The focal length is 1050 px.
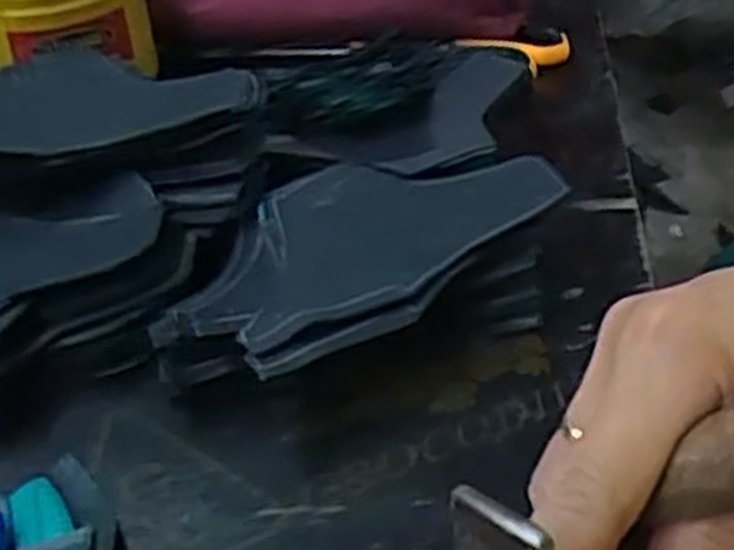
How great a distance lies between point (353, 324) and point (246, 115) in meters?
0.114

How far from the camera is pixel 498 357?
416 millimetres

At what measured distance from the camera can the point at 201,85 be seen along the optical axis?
1.561 feet

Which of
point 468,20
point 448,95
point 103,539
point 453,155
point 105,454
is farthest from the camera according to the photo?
point 468,20

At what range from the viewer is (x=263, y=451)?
0.387 meters

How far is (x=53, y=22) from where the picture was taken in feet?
1.813

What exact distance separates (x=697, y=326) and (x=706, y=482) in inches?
1.41

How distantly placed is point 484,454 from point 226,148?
17.2cm

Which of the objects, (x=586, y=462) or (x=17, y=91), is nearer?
(x=586, y=462)

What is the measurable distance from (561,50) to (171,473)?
348mm

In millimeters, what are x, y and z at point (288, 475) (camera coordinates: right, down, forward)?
(-27, 71, 378)

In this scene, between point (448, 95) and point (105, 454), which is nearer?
point (105, 454)

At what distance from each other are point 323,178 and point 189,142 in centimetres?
5.7

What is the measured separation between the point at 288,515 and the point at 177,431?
6.1 cm

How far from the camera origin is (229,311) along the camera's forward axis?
39.5 centimetres

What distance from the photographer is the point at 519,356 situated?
1.361 feet

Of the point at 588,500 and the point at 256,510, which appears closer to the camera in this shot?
the point at 588,500

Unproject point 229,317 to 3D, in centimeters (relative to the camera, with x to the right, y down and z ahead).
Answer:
(-4.9, 1.5, 39.2)

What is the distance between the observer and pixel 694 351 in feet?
0.761

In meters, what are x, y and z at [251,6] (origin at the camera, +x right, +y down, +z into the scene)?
(-0.066, -0.156, 0.618)

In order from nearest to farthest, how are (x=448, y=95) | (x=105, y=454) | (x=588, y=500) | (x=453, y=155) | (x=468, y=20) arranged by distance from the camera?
(x=588, y=500) → (x=105, y=454) → (x=453, y=155) → (x=448, y=95) → (x=468, y=20)

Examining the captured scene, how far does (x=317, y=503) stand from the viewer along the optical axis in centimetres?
36.6

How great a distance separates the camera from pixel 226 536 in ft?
1.182
